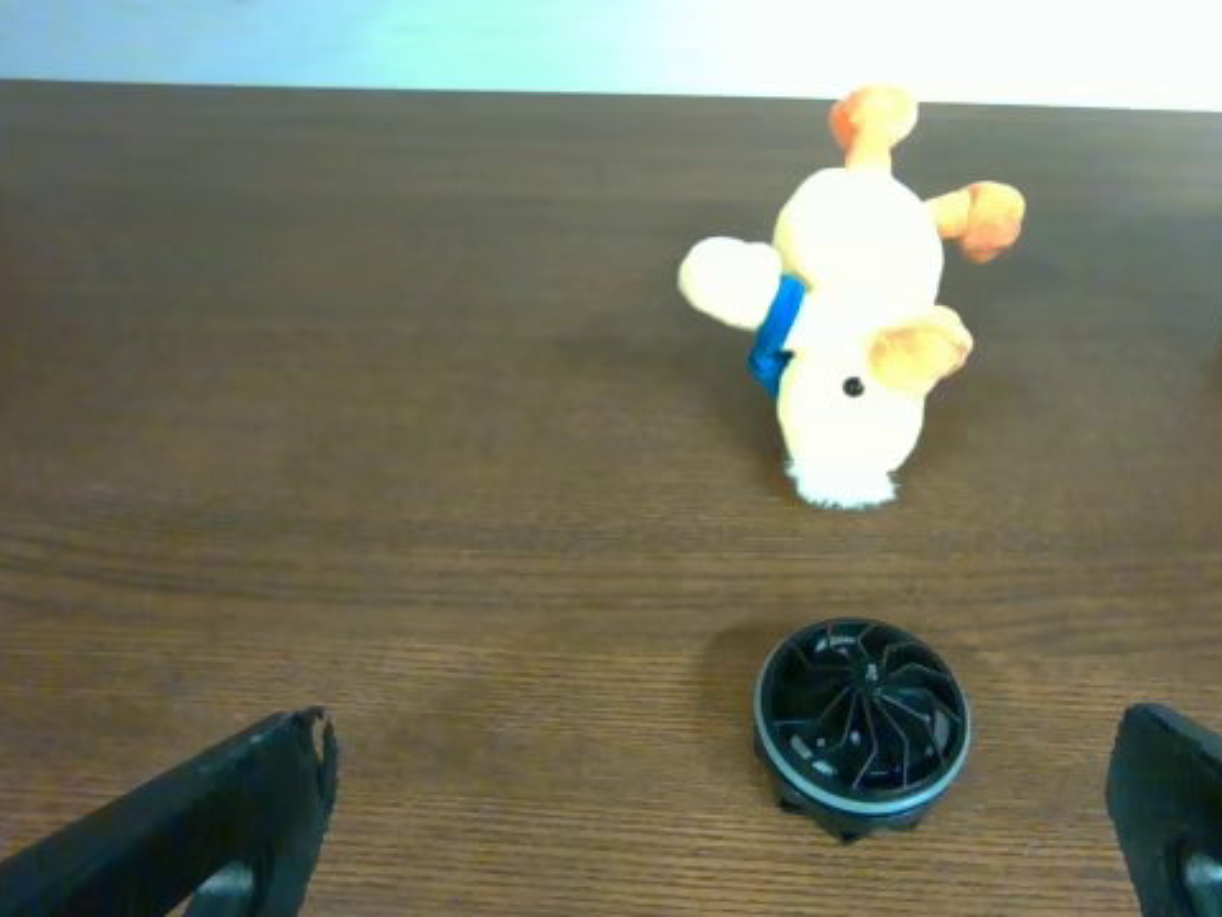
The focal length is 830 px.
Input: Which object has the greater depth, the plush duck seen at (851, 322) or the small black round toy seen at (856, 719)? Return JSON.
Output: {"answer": "plush duck"}
